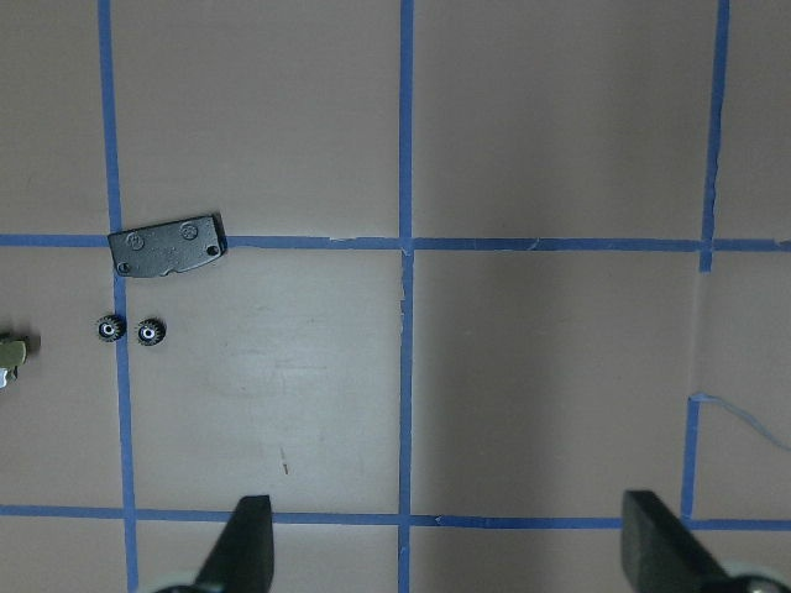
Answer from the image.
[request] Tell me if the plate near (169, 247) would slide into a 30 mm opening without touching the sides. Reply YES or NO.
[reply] NO.
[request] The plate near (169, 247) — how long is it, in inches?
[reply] Roughly 3.6 in.
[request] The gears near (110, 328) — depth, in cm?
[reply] Roughly 47.7 cm.
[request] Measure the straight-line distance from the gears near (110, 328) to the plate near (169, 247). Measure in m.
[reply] Roughly 0.086 m.
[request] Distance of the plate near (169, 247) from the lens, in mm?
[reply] Roughly 464 mm.
